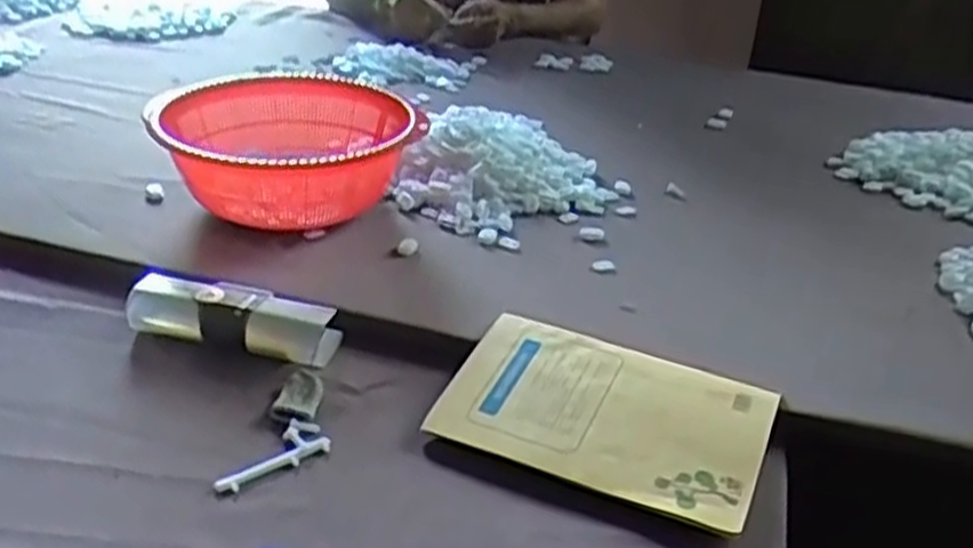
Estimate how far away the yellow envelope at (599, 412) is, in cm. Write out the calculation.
Edge pixels: (460, 366), (762, 468)
Actual size: about 21.0 cm
Apparent size = sqrt((762 - 460)^2 + (468 - 366)^2) = 319 px
Focal length: about 910 px
Distance = focal length * actual size / apparent size = 910 * 21.0 / 319 = 59.9 cm
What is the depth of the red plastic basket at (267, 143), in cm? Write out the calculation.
Edge pixels: (142, 124), (429, 124)
Actual size: about 26.5 cm
Apparent size = 429 - 142 = 287 px
Distance = focal length * actual size / apparent size = 910 * 26.5 / 287 = 84.0 cm
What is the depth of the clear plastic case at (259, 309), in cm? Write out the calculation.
Edge pixels: (127, 296), (341, 339)
Actual size: about 16.2 cm
Apparent size = sqrt((341 - 127)^2 + (339 - 296)^2) = 218 px
Distance = focal length * actual size / apparent size = 910 * 16.2 / 218 = 67.6 cm
